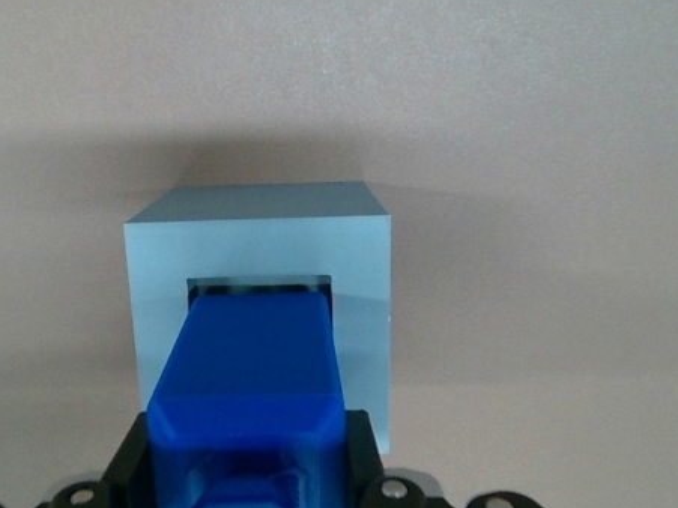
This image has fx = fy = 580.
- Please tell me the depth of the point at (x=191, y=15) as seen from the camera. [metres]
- Approx. 0.247 m
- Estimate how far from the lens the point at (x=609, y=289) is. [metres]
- Approx. 0.297 m
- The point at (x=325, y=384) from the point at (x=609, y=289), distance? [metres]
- Approx. 0.206 m
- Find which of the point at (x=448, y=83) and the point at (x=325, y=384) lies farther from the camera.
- The point at (x=448, y=83)
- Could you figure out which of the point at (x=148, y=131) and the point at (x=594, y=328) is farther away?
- The point at (x=594, y=328)
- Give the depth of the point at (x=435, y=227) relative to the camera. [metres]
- Approx. 0.281 m
